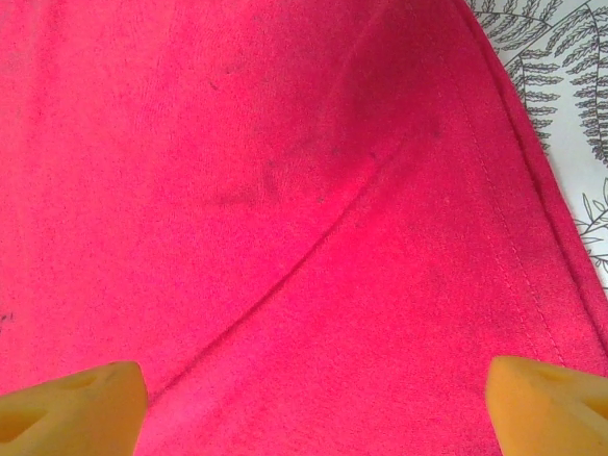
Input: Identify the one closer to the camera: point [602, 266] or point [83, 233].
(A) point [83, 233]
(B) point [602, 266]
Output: B
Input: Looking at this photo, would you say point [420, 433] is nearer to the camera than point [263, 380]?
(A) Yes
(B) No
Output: A
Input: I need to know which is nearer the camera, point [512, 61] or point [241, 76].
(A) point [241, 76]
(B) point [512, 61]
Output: B
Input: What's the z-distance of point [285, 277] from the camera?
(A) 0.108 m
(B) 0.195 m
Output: B
